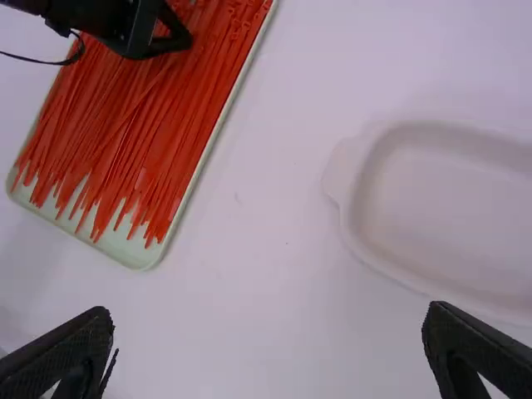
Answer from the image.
- which way would the tray @ (125, 249) have to go, left or right, to be in the middle of the frame horizontally?
a: right b: left
- a
- Select right or left: which side of the tray @ (125, 249) is the white oval dish @ (448, 216) on in the image?
a: right b: left
- a
